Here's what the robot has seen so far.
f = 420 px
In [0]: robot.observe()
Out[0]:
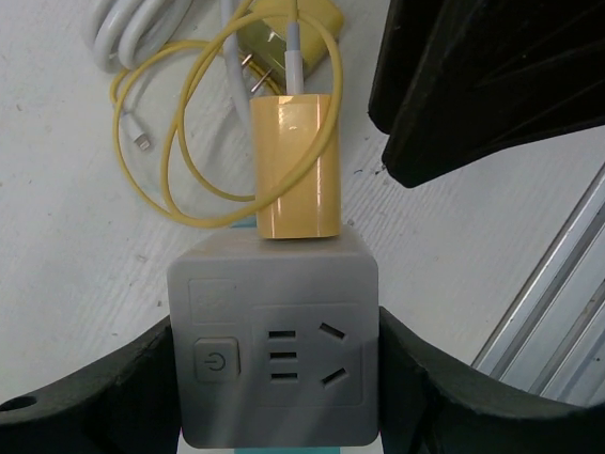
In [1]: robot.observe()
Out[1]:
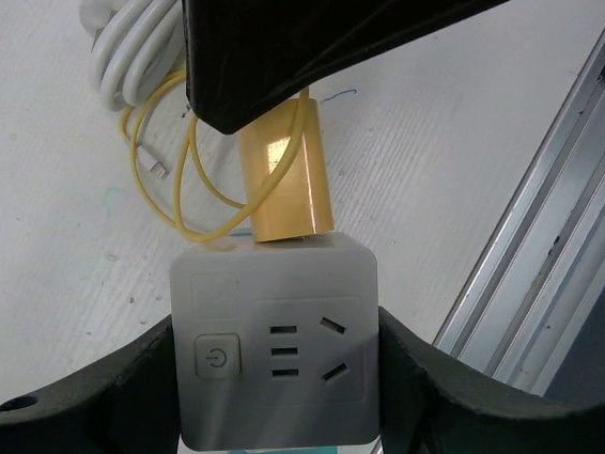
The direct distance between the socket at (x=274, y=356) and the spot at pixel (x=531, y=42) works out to 27 centimetres.
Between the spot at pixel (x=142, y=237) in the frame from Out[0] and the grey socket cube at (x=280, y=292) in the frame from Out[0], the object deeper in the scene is the spot at pixel (x=142, y=237) in the frame from Out[0].
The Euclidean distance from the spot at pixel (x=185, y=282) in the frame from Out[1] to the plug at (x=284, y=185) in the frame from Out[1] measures 4 centimetres.
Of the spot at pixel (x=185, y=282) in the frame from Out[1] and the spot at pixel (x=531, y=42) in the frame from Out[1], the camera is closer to the spot at pixel (x=185, y=282) in the frame from Out[1].
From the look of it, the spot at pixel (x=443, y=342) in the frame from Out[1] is 28 centimetres from the camera.
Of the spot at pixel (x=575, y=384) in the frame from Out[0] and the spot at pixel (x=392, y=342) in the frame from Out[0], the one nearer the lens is the spot at pixel (x=392, y=342) in the frame from Out[0].
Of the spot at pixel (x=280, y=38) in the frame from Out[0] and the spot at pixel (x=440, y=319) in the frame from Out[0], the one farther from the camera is the spot at pixel (x=440, y=319) in the frame from Out[0].
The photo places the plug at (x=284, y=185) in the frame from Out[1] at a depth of 13 centimetres.
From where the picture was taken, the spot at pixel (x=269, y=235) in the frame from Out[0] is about 13 centimetres away.
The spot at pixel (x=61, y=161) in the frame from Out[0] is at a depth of 24 centimetres.
